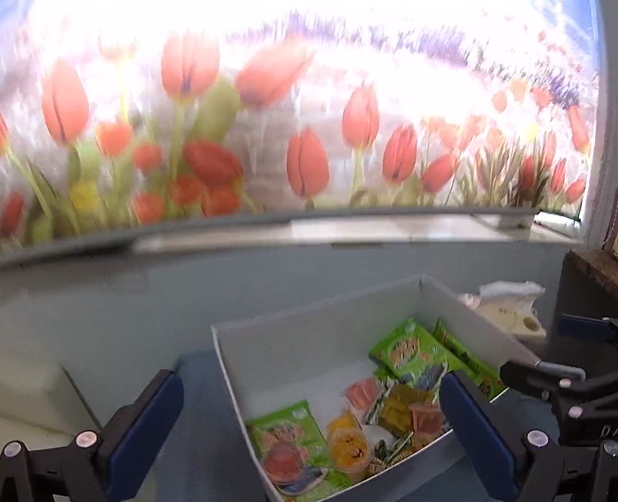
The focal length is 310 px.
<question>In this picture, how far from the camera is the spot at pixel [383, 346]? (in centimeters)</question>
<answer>Roughly 41 centimeters from the viewpoint.</answer>
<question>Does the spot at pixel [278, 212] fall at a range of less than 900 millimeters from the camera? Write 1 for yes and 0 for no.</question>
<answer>1</answer>
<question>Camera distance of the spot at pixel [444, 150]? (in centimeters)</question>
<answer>It's about 47 centimeters away.</answer>
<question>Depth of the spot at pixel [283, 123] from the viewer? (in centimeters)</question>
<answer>40 centimeters, roughly.</answer>
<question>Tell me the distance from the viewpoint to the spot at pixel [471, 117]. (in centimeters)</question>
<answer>Estimated at 45 centimeters.</answer>
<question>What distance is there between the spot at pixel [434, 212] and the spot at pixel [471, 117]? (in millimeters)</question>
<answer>Somewhere around 186 millimeters.</answer>
